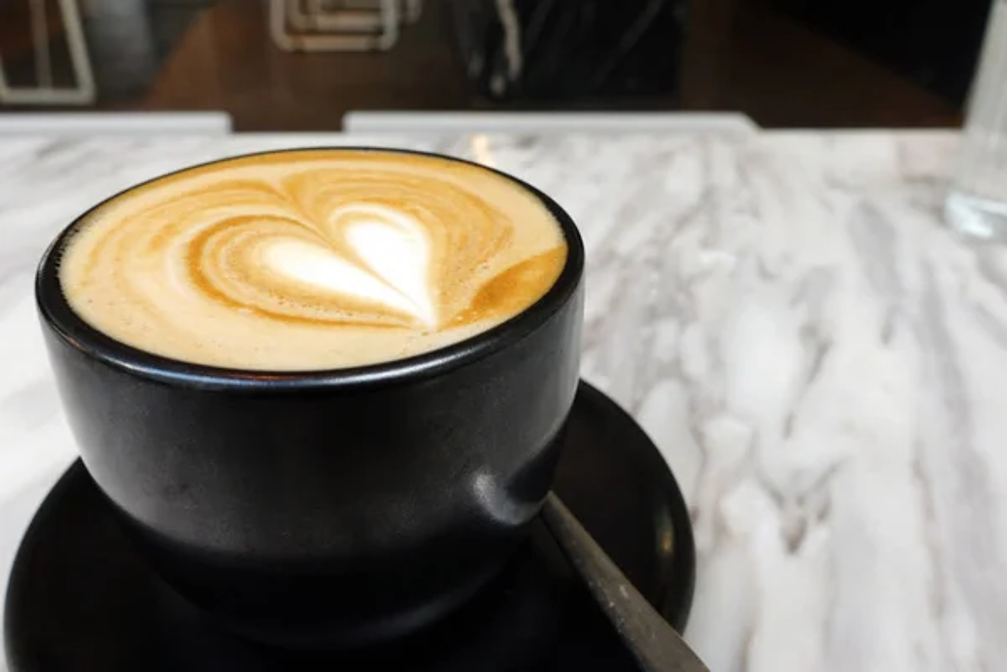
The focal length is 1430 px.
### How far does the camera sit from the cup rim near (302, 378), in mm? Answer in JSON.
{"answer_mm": 254}

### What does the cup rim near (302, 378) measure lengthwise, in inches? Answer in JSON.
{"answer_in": 3.7}

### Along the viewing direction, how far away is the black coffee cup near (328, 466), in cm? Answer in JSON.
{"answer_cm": 26.3}

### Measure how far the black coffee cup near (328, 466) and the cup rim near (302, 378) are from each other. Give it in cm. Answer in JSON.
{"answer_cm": 1.9}

